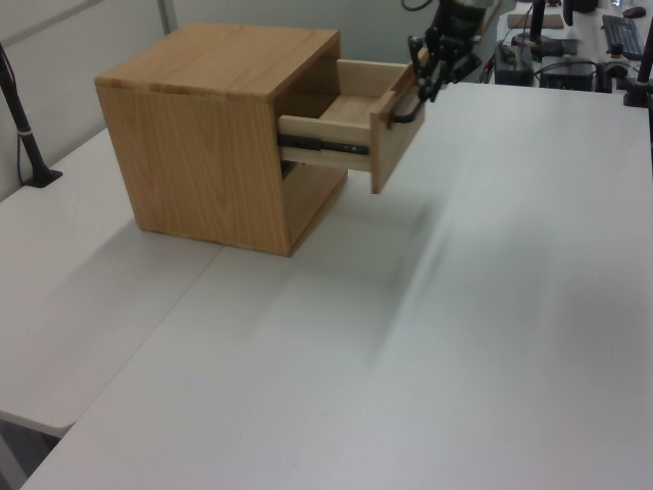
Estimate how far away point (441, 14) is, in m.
1.00
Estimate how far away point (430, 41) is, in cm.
103.7
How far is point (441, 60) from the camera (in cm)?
105.9
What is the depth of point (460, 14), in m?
0.98
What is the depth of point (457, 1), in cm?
98.2
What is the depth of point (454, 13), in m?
0.98
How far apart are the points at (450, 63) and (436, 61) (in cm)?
2.5
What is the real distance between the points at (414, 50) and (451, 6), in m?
0.09
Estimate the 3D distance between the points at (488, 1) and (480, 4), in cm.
1.5
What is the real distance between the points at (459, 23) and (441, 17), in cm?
3.2
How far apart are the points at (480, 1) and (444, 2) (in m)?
0.06
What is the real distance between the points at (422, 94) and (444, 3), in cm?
16.1
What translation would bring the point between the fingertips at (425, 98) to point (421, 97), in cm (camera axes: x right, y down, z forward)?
-0.9, 0.1, -1.3
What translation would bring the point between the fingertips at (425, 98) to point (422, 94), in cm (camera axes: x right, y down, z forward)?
-0.8, -0.3, -1.7
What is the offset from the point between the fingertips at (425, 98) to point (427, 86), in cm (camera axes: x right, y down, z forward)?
-0.3, -1.5, -2.7
